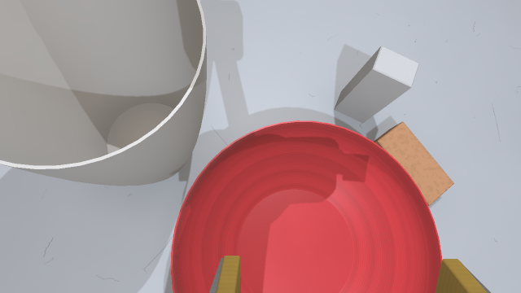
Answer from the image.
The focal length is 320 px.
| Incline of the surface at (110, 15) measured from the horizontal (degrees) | 85 |
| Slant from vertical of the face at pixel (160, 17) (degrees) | 5 |
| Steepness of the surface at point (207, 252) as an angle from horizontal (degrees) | 35 |
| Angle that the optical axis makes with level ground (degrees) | 74 |
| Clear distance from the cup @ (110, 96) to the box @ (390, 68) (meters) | 0.11 |
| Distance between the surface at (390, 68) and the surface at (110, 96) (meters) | 0.20 |
